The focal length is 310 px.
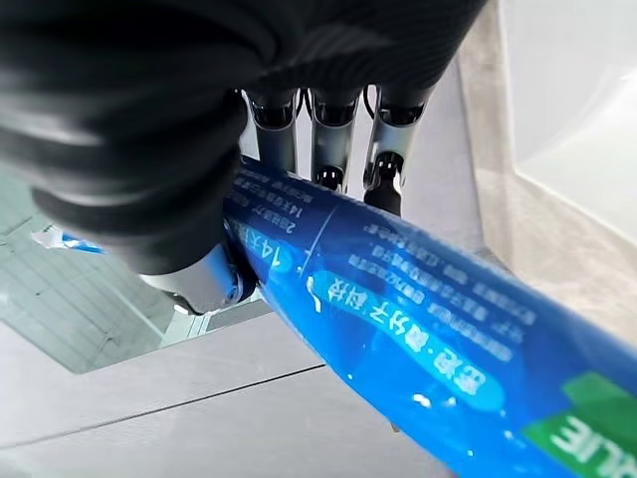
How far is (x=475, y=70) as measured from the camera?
39.1cm

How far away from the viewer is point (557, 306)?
0.076 metres

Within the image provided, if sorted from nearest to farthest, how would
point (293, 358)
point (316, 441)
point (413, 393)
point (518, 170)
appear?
point (413, 393), point (518, 170), point (293, 358), point (316, 441)

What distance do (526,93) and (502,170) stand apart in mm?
115

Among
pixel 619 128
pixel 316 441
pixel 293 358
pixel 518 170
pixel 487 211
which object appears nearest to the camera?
pixel 619 128

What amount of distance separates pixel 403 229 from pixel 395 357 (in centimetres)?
3.4

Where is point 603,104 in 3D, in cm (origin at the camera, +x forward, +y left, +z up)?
(29.2, -28.1, 14.0)

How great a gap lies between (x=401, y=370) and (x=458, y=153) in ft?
1.622

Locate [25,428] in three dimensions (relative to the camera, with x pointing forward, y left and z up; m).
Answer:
(0.951, 0.850, -0.535)

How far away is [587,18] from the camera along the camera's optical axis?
0.863 feet

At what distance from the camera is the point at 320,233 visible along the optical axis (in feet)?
0.298

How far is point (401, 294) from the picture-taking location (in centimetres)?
7.6

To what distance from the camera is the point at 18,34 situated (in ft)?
0.131

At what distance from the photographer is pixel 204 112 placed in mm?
62

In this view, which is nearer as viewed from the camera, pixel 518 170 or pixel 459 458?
pixel 459 458

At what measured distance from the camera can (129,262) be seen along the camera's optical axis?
8.1 cm

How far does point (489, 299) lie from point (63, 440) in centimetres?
133.1

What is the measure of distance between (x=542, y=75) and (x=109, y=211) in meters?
0.394

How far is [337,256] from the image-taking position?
3.38 inches

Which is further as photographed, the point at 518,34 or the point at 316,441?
the point at 316,441

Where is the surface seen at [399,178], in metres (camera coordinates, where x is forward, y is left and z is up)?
(0.132, -0.040, 0.031)

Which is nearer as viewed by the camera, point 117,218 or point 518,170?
point 117,218
